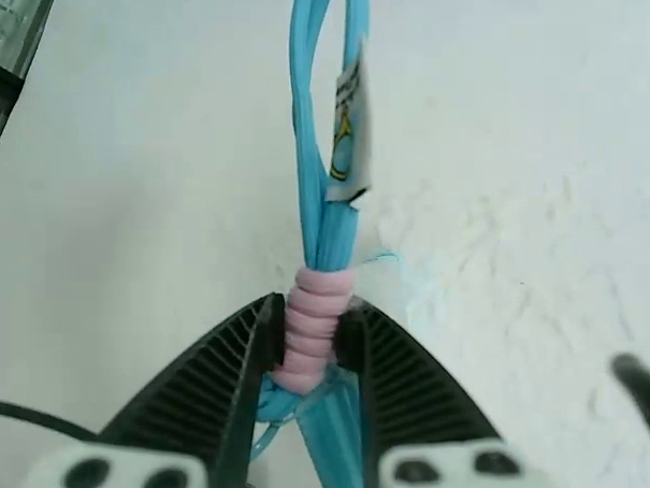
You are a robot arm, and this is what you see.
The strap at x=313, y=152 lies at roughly 5 inches from the camera.
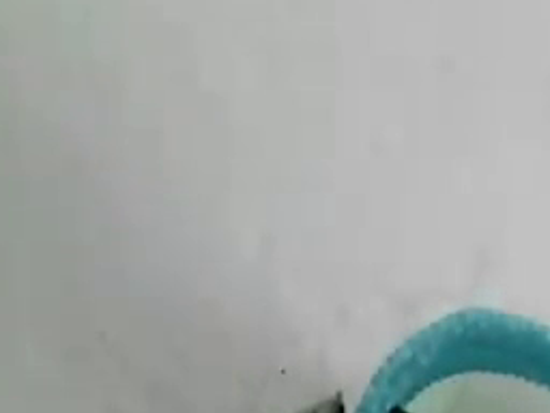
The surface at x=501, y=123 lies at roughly 12 inches from the camera.
